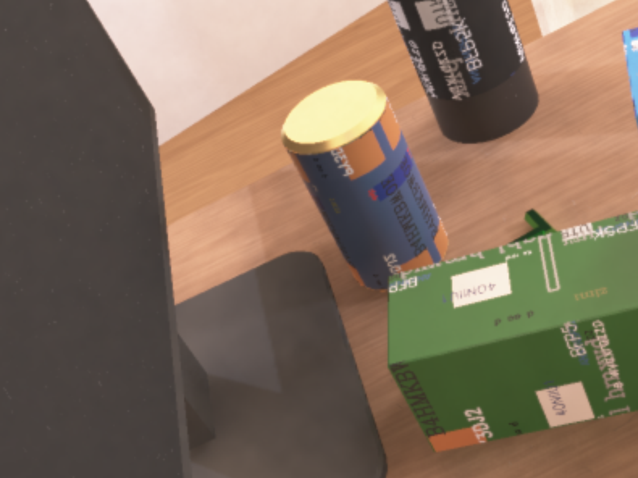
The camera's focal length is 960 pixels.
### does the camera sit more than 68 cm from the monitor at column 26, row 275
nope

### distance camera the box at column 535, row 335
43.8 cm

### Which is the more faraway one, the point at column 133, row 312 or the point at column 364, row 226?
the point at column 364, row 226

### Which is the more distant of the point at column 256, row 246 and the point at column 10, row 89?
the point at column 256, row 246

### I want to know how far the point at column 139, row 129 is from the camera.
67.7 cm

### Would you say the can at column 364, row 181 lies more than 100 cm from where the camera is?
nope

